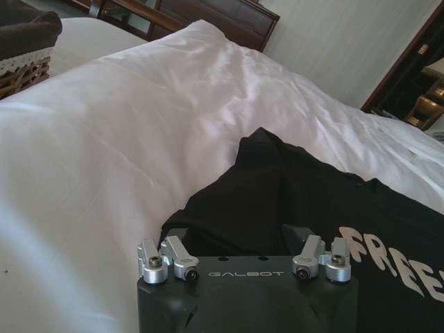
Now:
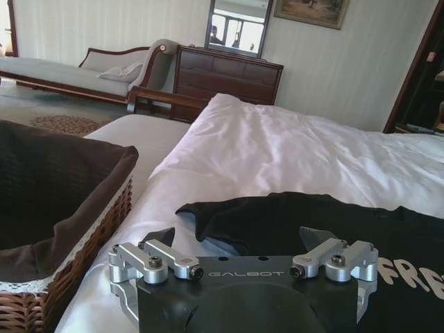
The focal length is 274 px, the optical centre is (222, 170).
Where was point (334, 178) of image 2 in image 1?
[310, 135]
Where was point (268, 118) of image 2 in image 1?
[251, 61]
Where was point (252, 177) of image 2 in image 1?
[217, 106]
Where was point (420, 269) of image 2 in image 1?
[390, 249]
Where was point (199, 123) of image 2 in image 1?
[169, 37]
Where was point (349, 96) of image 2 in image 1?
[335, 70]
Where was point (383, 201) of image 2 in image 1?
[355, 170]
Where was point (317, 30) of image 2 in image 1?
out of view
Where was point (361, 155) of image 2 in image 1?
[340, 121]
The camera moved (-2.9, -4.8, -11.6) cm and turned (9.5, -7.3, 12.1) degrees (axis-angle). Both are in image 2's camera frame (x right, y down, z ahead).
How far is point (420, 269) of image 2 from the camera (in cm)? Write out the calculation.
Match in image 1: (390, 249)
Lens distortion: small
With the camera's turn undone = (390, 249) rotated by (-9.5, 7.3, -12.1) degrees = (475, 264)
Disparity in x = 475 - 420 = 55 px
Pixels from centre = 475 - 222 = 253 px
Depth = (focal length * move right - pixels from centre * move ahead) / disparity = (274 * (-2.9) - 253 * (-11.6)) / 55 = (-794.6 - (-2934.8)) / 55 = 2140.2 / 55 = 38.9 cm
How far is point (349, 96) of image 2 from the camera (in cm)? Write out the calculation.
Match in image 1: (335, 70)
Lens distortion: small
With the camera's turn undone = (335, 70) rotated by (-9.5, 7.3, -12.1) degrees = (351, 90)
Disparity in y = 90 - 96 = -6 px, too small to triangulate
Depth ≈ 337.3 cm
